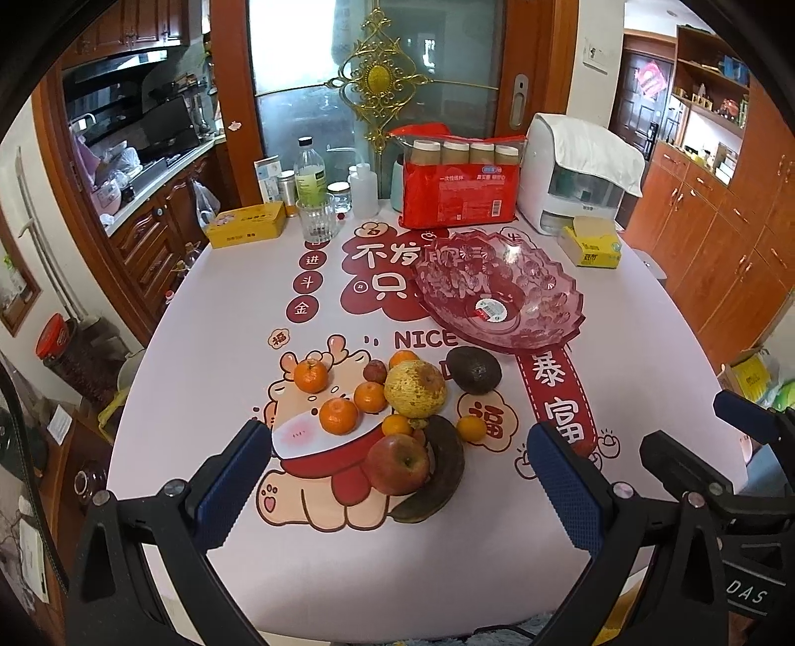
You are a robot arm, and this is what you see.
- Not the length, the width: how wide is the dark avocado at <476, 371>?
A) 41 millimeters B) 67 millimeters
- B)
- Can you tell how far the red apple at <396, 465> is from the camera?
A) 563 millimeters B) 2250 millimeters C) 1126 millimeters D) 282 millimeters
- D)
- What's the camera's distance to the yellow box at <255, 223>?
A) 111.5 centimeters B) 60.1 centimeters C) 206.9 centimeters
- B)
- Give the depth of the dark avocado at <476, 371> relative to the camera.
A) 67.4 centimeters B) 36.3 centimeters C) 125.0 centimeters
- B)
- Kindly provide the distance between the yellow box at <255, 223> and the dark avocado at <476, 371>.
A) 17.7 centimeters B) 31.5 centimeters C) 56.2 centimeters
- C)
